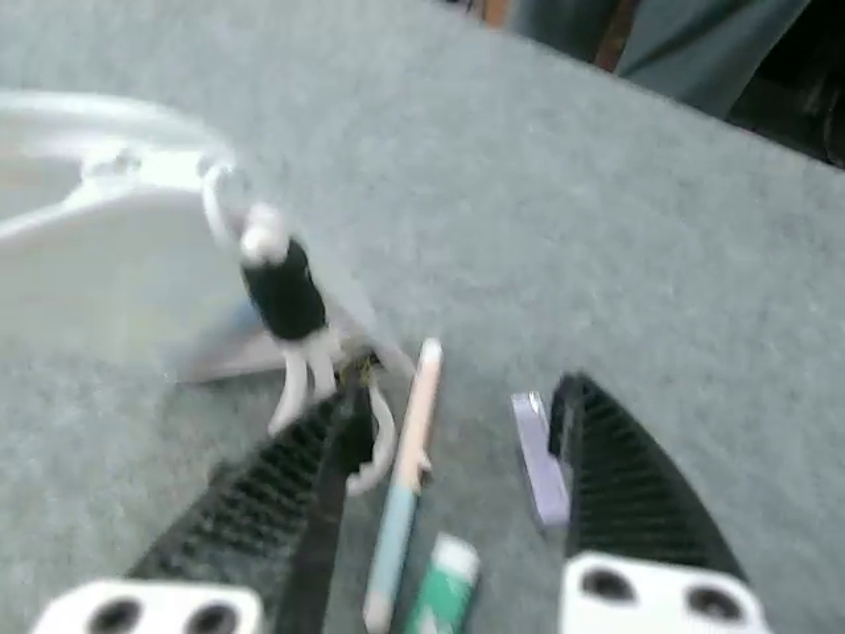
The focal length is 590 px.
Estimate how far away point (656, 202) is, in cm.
37.3
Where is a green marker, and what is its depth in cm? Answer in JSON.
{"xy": [444, 593], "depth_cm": 25.4}
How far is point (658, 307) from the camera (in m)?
0.339
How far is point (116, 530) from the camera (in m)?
0.283
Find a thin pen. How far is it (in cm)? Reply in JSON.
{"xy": [403, 474], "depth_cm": 28.1}
